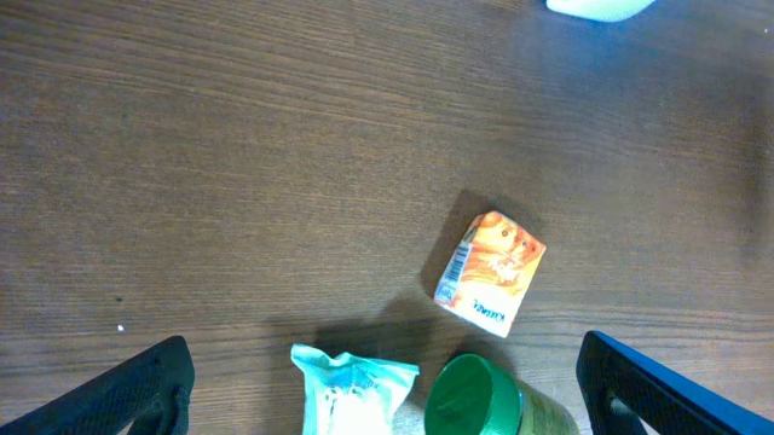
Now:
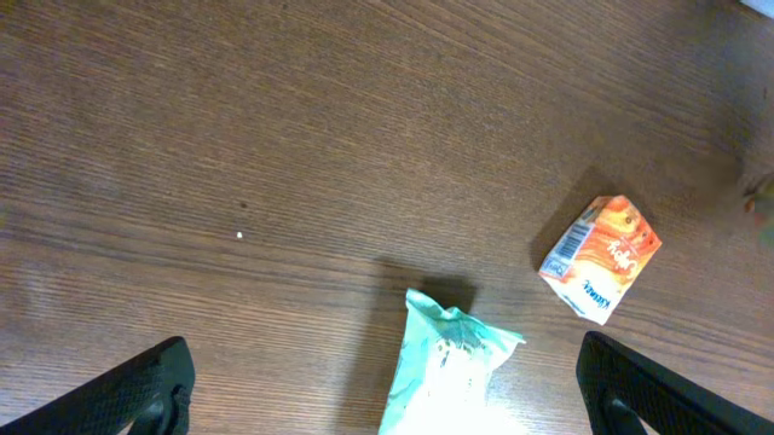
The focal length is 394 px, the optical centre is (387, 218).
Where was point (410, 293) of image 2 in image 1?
[295, 348]
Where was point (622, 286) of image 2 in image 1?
[514, 297]
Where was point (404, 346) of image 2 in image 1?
[306, 399]
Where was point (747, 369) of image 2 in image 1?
[685, 344]
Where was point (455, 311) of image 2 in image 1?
[345, 356]
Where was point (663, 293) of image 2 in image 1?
[573, 290]
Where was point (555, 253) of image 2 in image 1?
[445, 278]
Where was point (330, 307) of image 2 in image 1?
[227, 377]
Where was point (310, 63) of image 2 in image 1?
[159, 159]
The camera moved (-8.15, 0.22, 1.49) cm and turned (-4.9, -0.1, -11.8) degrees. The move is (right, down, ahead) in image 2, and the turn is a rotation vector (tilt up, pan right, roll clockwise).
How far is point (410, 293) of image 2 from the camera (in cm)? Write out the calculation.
Match in image 1: (295, 348)
Lens distortion: small
With the camera's turn undone = (295, 348) rotated by (4.9, 0.1, 11.8) degrees = (277, 291)
Shift in x = 277 - 410 = -133 px
Pixels from centre = 277 - 387 = -110 px
Depth = (focal length * move right - pixels from centre * move ahead) / shift = (394 * (-8.15) - (-110) * 1.49) / (-133) = (-3211.1 - (-163.9)) / (-133) = -3047.2 / (-133) = 22.9 cm
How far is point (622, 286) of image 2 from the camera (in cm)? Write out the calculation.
Match in image 1: (514, 297)
Lens distortion: small
With the camera's turn undone = (514, 297) rotated by (4.9, 0.1, 11.8) degrees = (498, 287)
Shift in x = 498 - 622 = -124 px
Pixels from centre = 498 - 387 = 111 px
Depth = (focal length * move right - pixels from centre * move ahead) / shift = (394 * (-8.15) - 111 * 1.49) / (-124) = (-3211.1 - 165.39) / (-124) = -3376.49 / (-124) = 27.2 cm
